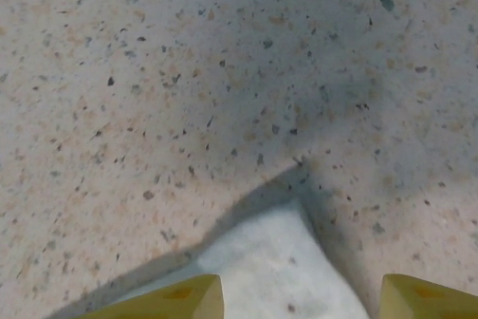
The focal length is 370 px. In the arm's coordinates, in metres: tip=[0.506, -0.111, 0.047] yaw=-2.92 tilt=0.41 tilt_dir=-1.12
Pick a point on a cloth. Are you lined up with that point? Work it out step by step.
Cloth: at (284, 274)
Spot straight below the gripper: (309, 256)
Gap right in the image ≈ -0.008 m
Gap up in the image ≈ -0.007 m
Image right, in the arm's axes = (cos(yaw), sin(yaw)) = (cos(-2.92), sin(-2.92)) = (-0.976, -0.220)
Image up, in the arm's axes = (-sin(yaw), cos(yaw)) = (0.220, -0.976)
Move = gap right × image right + gap up × image up = -0.008 × (-0.976, -0.220) + (-0.007) × (0.220, -0.976) = (0.006, 0.009) m
Target = tip + move = (0.506, -0.111) + (0.006, 0.009) = (0.512, -0.102) m
Length of the move = √(0.006² + 0.009²) = 0.011 m
Lined up (within 0.02 m)? 0.011 < 0.02, so yes
